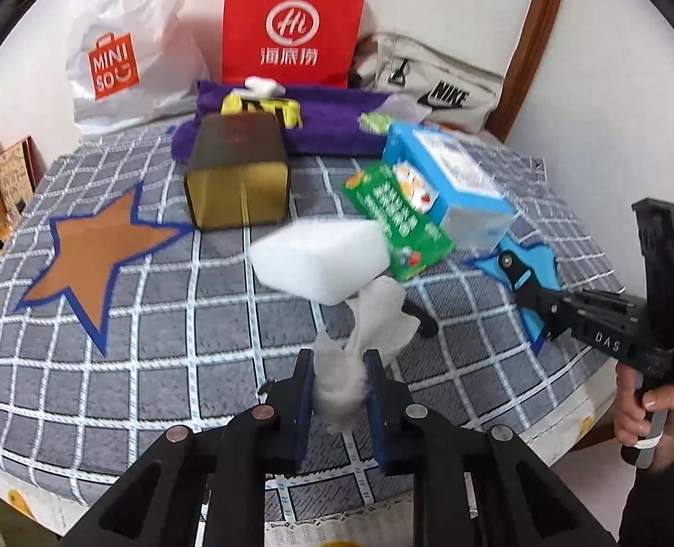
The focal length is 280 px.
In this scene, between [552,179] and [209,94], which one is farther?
[552,179]

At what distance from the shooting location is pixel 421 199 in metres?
0.235

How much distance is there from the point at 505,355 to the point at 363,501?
0.156 metres

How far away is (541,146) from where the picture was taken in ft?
1.812

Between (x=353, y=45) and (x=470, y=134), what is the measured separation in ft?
1.049

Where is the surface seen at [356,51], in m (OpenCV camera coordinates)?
(0.040, -0.453, 0.446)

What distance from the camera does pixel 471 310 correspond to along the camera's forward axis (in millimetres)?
215

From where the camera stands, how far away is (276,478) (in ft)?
0.389

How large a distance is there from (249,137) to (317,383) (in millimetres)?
197

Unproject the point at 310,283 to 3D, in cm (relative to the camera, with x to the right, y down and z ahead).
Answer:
(-1.3, 0.5, 14.5)

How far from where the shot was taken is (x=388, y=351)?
0.131 meters

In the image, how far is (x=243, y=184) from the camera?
196 mm

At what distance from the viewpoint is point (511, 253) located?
22.3 cm

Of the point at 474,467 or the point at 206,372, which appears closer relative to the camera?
the point at 474,467

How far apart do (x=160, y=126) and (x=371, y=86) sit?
38.8 centimetres

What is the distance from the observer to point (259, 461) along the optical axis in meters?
0.057

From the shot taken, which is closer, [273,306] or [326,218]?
[273,306]
